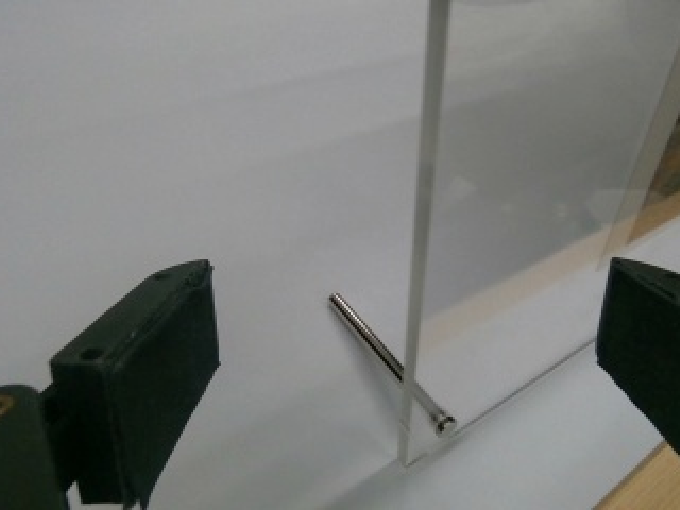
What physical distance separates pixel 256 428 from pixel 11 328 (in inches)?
3.94

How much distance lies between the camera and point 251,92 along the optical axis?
288mm

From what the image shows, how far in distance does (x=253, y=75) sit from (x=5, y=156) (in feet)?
0.48

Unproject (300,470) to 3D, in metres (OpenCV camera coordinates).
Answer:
(-0.012, 0.069, 0.148)

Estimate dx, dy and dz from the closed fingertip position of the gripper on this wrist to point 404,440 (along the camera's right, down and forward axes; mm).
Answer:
(8, 56, 43)

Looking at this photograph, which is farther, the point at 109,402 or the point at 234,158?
the point at 234,158

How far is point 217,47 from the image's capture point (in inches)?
12.63

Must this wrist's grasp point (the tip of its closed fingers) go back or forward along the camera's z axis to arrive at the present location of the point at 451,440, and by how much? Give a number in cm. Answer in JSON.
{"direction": "forward", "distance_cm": 4.4}

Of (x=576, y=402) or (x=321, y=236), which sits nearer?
(x=576, y=402)

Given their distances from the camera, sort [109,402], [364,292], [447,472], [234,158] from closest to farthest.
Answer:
[109,402]
[447,472]
[364,292]
[234,158]

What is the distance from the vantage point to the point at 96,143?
245 mm

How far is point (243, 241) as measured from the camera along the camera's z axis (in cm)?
20.9

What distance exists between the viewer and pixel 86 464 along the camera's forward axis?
0.07 m

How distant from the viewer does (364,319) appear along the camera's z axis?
186mm

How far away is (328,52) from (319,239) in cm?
18.0

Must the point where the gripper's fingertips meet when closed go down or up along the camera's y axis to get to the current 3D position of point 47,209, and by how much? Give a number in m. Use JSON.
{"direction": "up", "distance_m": 0.028}

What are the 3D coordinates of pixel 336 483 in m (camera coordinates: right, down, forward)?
(-0.001, 0.073, 0.146)

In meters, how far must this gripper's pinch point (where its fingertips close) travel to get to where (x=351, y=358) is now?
0.07

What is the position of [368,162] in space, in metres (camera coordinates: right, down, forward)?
(0.016, -0.051, 0.252)

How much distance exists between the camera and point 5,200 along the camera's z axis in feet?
0.70

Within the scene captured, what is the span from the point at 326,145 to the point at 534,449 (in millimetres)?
180

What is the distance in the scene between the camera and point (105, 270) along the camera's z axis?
0.636 ft

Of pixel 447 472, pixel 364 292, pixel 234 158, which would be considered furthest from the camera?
pixel 234 158

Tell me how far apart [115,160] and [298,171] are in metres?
0.09

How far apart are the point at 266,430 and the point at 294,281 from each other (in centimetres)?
6.3

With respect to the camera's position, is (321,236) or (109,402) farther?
(321,236)

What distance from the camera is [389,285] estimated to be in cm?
19.9
